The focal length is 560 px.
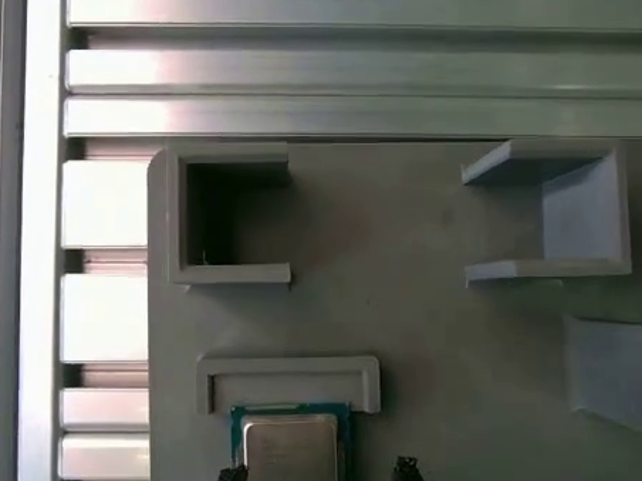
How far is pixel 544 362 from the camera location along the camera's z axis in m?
0.19

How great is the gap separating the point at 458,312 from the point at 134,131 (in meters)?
0.13

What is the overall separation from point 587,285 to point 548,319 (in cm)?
1.8

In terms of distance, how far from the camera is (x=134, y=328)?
19.1cm

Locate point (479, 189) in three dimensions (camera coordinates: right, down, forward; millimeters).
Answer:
(54, -17, 197)

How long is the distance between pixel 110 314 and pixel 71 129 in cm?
6.7

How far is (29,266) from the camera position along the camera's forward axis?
7.48 inches

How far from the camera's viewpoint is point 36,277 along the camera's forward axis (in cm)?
19.0

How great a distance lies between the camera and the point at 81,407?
188 millimetres

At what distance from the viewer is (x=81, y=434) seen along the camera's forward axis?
188 millimetres

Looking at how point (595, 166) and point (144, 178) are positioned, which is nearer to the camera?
point (595, 166)

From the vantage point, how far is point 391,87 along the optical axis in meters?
0.20

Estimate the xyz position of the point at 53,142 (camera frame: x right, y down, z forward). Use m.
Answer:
(-0.095, -0.035, 0.194)

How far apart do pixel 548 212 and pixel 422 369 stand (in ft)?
0.22

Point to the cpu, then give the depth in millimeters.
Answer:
(290, 464), 171 millimeters

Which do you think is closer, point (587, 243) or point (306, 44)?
point (587, 243)

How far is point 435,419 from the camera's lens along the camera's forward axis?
0.621 feet
